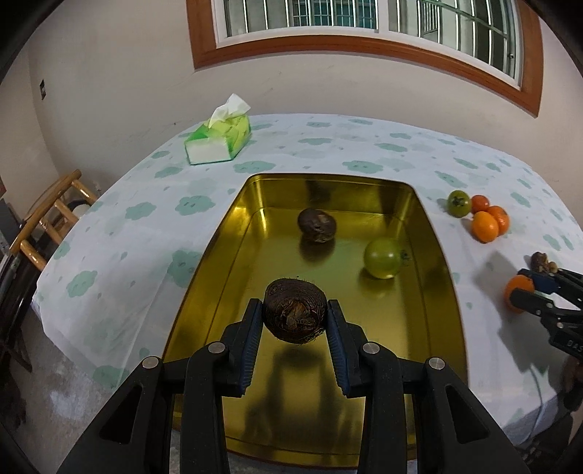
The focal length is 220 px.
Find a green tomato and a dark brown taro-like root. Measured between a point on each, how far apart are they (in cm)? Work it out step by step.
Green tomato: pixel (458, 201), depth ≈ 22.7 cm
Dark brown taro-like root: pixel (294, 305), depth ≈ 10.5 cm
Difference across the image ≈ 23.0 cm
Depth difference = 22.7 - 10.5 = 12.2 cm
Distance = sqrt(difference across the image^2 + depth difference^2) = sqrt(23.0^2 + 12.2^2) = 26.0 cm
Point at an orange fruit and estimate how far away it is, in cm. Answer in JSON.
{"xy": [484, 226], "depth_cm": 19.6}
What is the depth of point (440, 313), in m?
0.132
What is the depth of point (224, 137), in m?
0.346
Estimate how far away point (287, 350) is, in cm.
15.2
